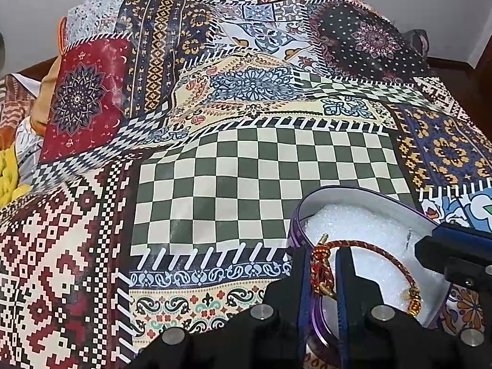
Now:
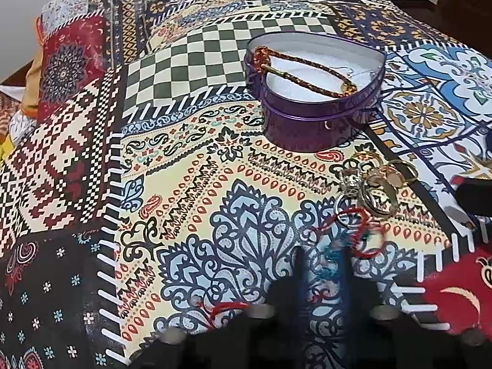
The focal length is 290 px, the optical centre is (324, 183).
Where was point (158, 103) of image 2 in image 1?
[175, 250]
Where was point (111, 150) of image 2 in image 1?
[118, 296]
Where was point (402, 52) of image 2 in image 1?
[464, 199]
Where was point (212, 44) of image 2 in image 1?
[249, 165]
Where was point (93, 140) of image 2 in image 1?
[95, 269]
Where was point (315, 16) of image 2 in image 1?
[376, 131]
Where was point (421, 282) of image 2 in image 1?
out of view
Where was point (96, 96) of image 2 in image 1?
[99, 199]
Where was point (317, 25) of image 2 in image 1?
[378, 149]
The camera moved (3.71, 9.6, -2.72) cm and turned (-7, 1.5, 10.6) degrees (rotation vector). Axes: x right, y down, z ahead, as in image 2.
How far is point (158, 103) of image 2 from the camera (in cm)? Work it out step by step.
Same point in image 1: (175, 250)
Lens distortion: too large to triangulate
Depth ≈ 18.2 cm
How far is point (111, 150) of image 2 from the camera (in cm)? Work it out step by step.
Same point in image 1: (118, 296)
Lens distortion: too large to triangulate
Depth ≈ 16.1 cm
